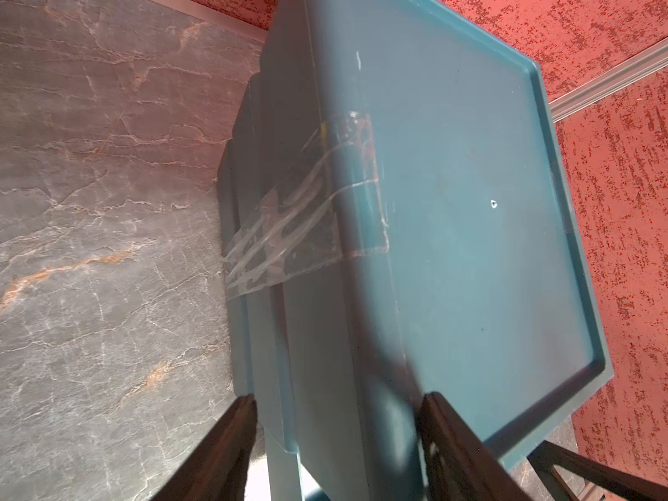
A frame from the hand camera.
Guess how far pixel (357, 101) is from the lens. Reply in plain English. Looking through the camera, pixel (357, 101) is about 0.102 meters away.
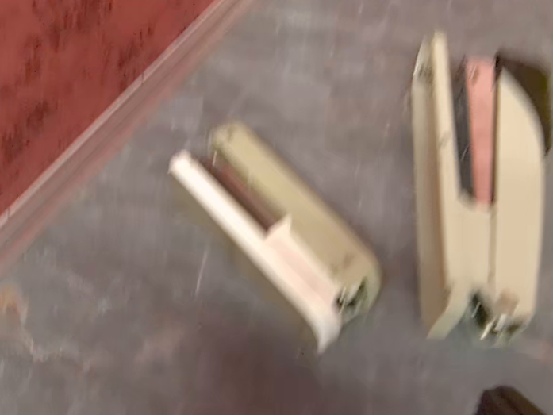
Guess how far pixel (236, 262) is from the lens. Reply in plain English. Looking through the camera, pixel (236, 262) is about 0.249 meters away.
